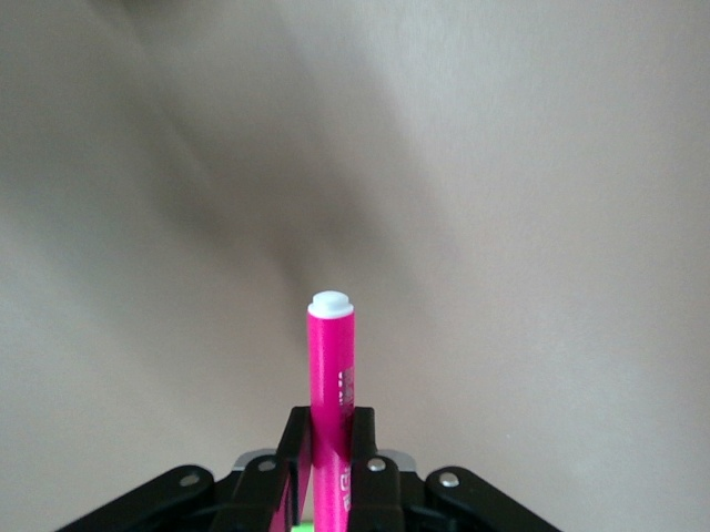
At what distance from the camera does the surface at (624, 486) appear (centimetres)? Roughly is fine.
That's 40 cm.
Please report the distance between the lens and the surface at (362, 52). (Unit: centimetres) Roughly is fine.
Close to 25 cm.
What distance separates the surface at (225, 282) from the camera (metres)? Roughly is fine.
0.32 m.
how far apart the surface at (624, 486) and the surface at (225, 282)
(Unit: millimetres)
Around 411 mm.
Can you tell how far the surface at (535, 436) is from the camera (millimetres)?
Roughly 379 mm.
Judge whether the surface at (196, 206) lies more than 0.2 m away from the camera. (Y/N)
Y
